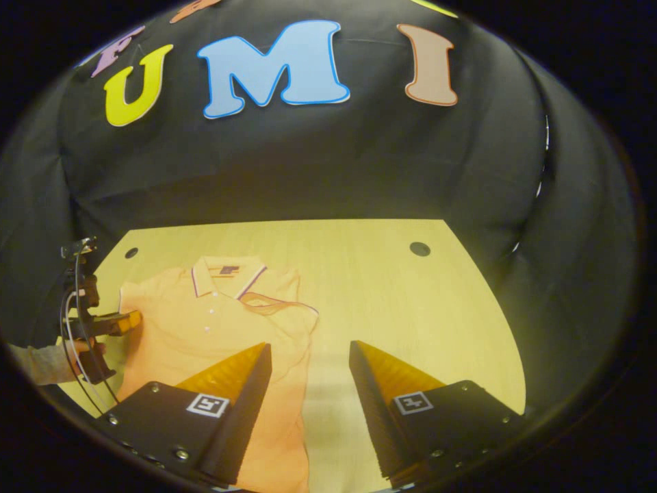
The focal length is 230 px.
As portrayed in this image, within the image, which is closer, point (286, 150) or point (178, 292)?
point (178, 292)

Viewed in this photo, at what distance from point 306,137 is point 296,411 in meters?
0.587

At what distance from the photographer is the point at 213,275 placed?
1.429 feet

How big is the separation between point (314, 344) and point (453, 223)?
563mm

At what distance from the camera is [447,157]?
1.537 ft

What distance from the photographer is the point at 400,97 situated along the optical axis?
36.6 centimetres

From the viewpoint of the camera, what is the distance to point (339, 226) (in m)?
0.601

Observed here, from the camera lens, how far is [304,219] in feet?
2.035

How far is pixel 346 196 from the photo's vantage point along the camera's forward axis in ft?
1.871

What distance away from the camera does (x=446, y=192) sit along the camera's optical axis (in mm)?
548

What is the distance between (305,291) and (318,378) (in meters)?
0.192

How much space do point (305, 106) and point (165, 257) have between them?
0.562 m

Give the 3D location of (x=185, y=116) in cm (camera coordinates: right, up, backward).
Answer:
(-34.6, 37.9, -36.5)

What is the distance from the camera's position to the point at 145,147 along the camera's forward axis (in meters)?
0.399

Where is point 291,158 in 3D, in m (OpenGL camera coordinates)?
(-0.085, 0.240, -0.483)

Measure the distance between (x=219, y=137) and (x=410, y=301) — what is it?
597 millimetres

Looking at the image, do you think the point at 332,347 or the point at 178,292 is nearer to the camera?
the point at 332,347

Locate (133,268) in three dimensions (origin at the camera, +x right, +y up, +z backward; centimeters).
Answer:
(-54.5, -6.7, -43.3)

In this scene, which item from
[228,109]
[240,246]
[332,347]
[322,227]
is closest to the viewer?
[332,347]

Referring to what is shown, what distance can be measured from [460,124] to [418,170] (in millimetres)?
196

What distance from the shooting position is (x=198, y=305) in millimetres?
366

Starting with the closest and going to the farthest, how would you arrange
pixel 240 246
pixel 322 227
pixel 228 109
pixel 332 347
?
pixel 332 347 < pixel 228 109 < pixel 240 246 < pixel 322 227
